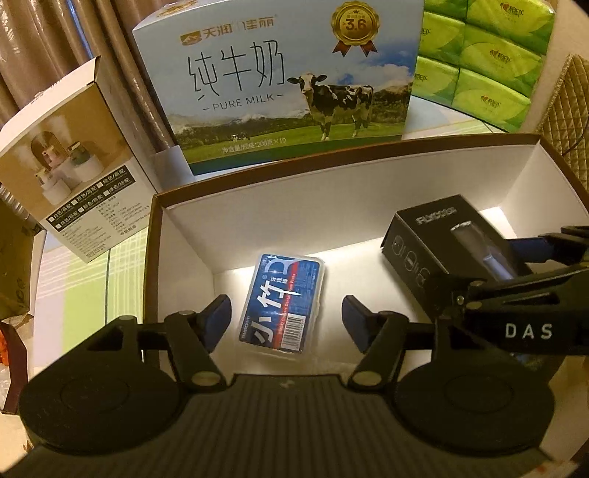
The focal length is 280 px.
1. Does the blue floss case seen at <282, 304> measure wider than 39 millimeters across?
yes
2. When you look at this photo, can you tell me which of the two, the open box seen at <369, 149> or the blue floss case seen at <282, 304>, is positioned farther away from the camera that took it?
blue floss case
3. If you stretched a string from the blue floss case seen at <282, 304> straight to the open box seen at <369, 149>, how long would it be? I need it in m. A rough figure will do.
0.12
